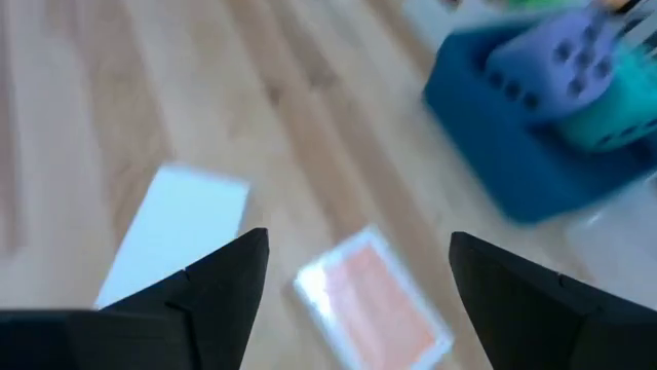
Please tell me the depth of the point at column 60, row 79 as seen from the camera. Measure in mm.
254 mm
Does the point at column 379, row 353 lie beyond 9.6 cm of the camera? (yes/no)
yes
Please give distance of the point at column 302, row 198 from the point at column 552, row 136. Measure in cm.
30.9 cm
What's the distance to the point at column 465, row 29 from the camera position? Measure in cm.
32.0 cm
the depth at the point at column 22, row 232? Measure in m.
0.198 m
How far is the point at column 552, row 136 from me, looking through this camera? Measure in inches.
15.0 in
